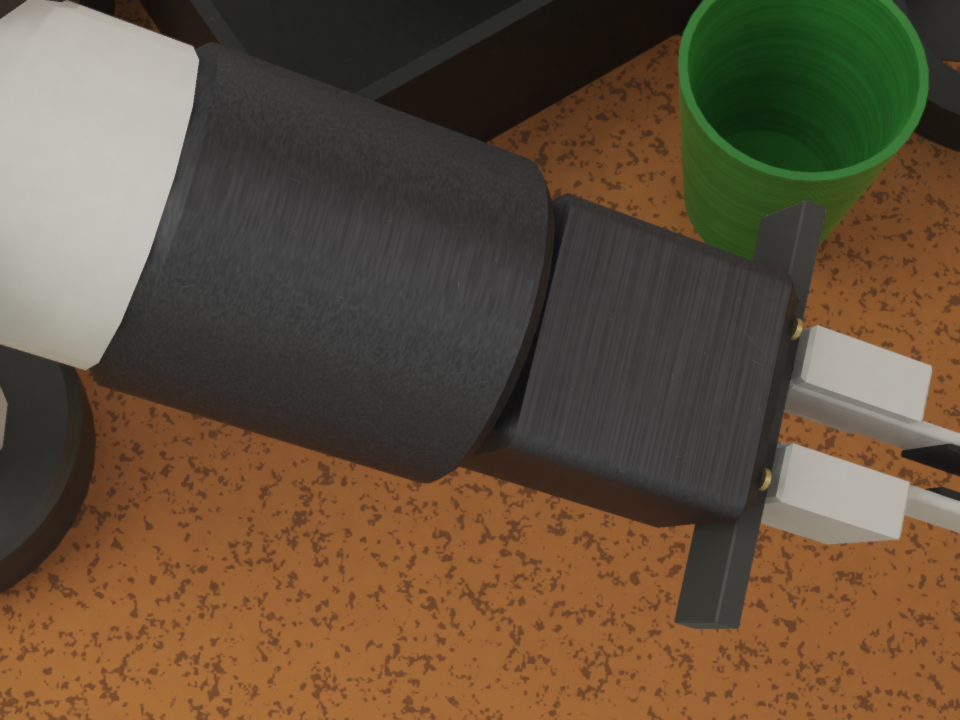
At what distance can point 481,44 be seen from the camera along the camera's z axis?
646mm

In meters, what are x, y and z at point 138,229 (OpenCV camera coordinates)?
(-0.062, -0.024, 0.347)

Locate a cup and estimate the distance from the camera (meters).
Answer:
[791, 108], 0.700 meters

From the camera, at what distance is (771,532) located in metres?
0.658

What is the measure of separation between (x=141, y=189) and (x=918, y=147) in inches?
17.20

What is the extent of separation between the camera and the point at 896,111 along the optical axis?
642 mm

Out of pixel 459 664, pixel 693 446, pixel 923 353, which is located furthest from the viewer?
pixel 923 353

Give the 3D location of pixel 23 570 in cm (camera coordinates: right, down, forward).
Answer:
(-15.3, 7.1, 63.7)

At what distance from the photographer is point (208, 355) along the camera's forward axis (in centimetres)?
35.9

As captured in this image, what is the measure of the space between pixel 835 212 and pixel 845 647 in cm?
14.8

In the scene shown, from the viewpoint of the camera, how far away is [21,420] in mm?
632

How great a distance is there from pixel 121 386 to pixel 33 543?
0.273 m

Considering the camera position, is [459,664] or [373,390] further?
[459,664]

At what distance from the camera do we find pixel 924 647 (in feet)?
2.111

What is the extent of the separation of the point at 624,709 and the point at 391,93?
0.722 ft

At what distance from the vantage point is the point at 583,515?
2.163 ft

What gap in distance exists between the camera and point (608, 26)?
692 mm
